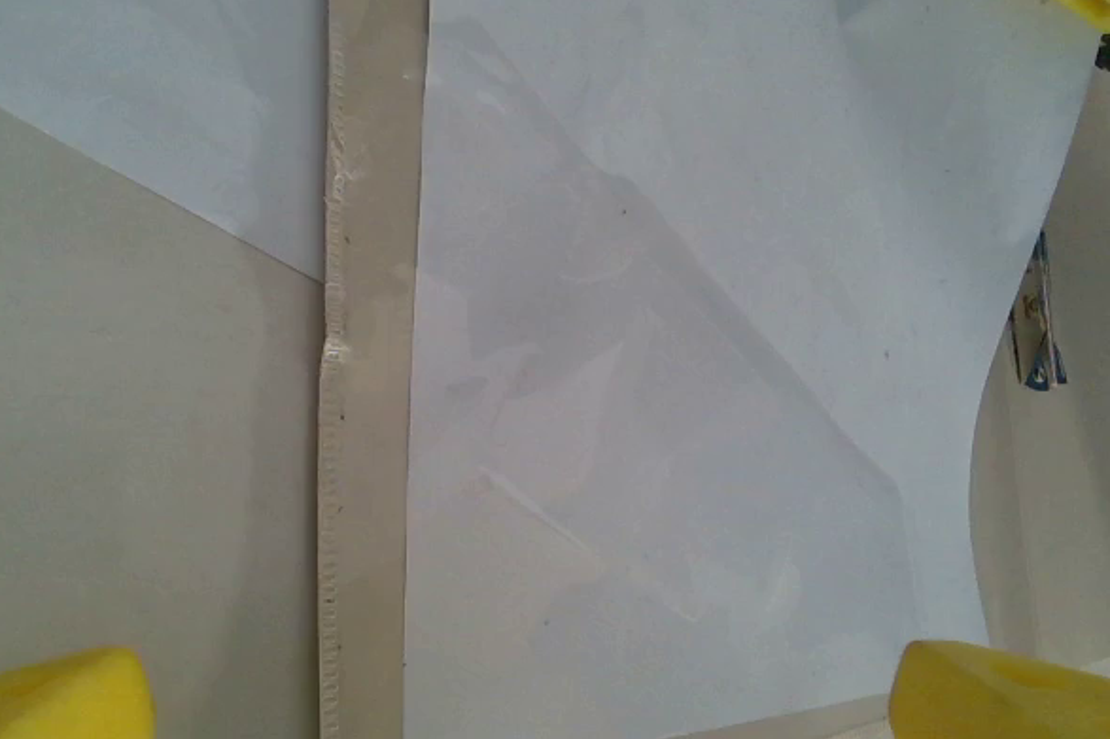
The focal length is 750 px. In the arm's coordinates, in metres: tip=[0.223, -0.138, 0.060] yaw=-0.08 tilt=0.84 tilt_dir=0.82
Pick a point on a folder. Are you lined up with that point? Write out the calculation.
Folder: at (367, 518)
Spot straight below the gripper: (367, 640)
Error right in the picture ≈ -0.001 m
Error up in the picture ≈ 0.021 m
Picture right, in the arm's axes = (cos(yaw), sin(yaw)) = (cos(-0.08), sin(-0.08)) = (0.997, -0.080)
Picture up, in the arm's axes = (-sin(yaw), cos(yaw)) = (0.080, 0.997)
Move = error right × picture right + error up × picture up = -0.001 × (0.997, -0.080) + 0.021 × (0.080, 0.997) = (0.001, 0.021) m
Goal = tip + move = (0.223, -0.138) + (0.001, 0.021) = (0.224, -0.117) m
Distance to move = √(0.001² + 0.021²) = 0.021 m
Lined up (within 0.02 m)? 0.021 ≥ 0.02, so no
